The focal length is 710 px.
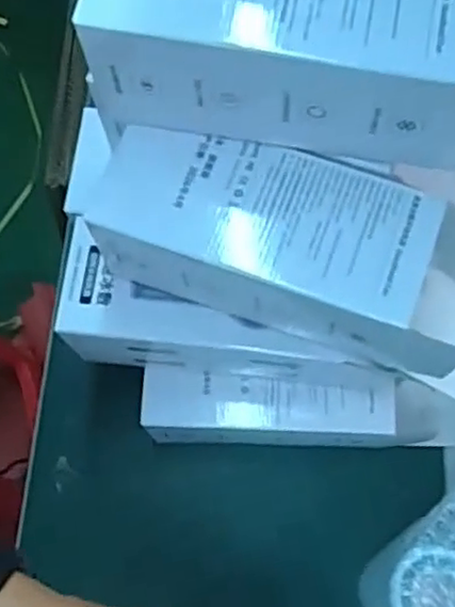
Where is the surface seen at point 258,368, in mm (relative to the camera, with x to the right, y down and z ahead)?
(20, 42, 456)

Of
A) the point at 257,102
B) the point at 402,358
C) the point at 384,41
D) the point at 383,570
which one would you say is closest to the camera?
the point at 384,41

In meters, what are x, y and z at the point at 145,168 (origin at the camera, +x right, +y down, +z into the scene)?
(-0.043, -0.071, 0.380)

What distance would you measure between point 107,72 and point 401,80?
0.129 m

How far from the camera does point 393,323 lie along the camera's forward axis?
0.318 m

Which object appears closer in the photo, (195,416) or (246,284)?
(246,284)

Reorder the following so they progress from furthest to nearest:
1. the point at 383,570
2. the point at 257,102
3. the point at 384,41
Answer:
the point at 383,570 > the point at 257,102 > the point at 384,41

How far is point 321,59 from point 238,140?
3.07 inches

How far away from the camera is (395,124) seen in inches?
12.15

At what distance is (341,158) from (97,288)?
156 mm

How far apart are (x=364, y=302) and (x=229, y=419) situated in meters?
0.161

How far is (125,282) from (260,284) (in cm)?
10.2

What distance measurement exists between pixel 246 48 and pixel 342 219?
92mm

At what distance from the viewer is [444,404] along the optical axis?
50.4 cm

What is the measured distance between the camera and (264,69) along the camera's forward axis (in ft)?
0.967

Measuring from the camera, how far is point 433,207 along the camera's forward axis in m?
0.333

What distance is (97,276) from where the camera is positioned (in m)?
0.408

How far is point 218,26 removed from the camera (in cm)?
28.7

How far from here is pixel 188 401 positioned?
45.4 cm

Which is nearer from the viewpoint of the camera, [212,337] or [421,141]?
[421,141]

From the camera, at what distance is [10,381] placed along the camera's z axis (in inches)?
51.42

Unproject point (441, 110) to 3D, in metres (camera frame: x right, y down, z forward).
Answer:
(0.089, -0.080, 0.296)

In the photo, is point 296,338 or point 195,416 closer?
point 296,338
